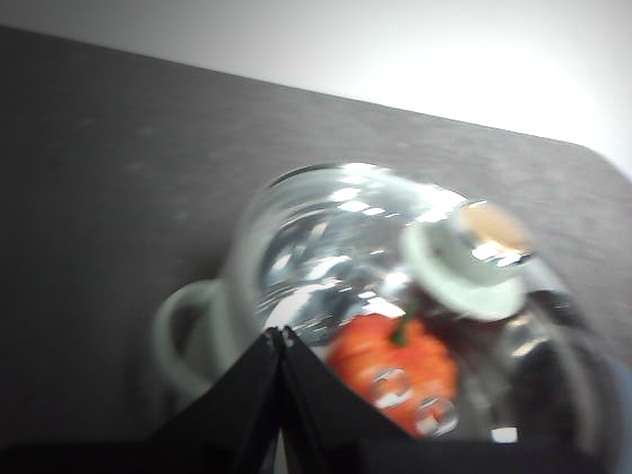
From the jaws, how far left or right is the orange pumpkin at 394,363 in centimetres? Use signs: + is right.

6.7

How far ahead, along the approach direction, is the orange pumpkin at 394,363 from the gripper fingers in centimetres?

14.0

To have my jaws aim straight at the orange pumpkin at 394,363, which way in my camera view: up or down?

down

